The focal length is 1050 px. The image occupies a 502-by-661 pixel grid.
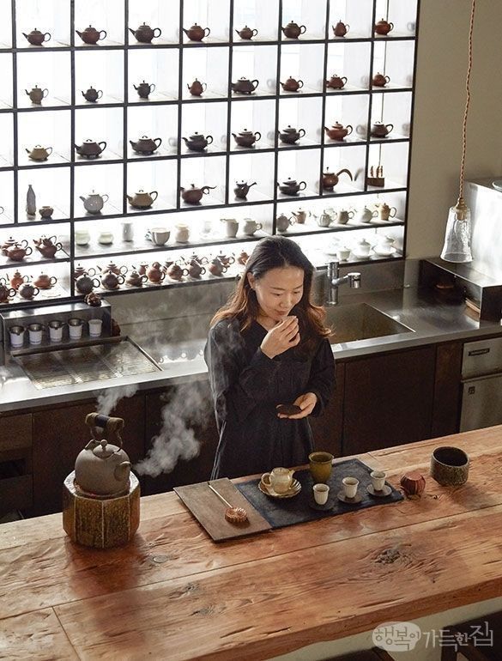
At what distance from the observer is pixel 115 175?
17.2 ft

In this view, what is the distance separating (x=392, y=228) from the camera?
6.04 metres

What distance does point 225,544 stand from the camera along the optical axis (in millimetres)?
3230

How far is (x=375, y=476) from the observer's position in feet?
11.6

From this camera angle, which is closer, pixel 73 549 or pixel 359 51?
pixel 73 549

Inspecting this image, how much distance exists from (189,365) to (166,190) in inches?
39.9

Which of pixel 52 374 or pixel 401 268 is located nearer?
pixel 52 374

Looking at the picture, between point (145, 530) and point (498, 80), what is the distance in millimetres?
3739

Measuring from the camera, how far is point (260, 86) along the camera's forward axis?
5.42m

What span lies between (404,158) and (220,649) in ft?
12.2

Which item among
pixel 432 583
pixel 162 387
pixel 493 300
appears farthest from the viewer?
pixel 493 300

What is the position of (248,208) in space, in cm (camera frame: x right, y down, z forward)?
(-1, -66, 568)

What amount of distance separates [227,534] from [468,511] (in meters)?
0.81

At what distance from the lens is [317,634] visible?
283cm

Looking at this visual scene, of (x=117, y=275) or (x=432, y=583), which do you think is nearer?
(x=432, y=583)

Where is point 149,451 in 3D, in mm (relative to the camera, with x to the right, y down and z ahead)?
(-462, 550, 4797)

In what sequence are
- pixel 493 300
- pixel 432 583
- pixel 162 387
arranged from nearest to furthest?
pixel 432 583
pixel 162 387
pixel 493 300

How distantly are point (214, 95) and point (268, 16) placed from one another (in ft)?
1.56

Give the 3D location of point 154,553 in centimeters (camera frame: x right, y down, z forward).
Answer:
(-29, 67, 316)

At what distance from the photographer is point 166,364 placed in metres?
4.89

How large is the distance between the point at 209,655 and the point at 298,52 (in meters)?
3.67

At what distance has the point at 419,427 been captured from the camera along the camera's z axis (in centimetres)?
545

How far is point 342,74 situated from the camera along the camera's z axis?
5.73m
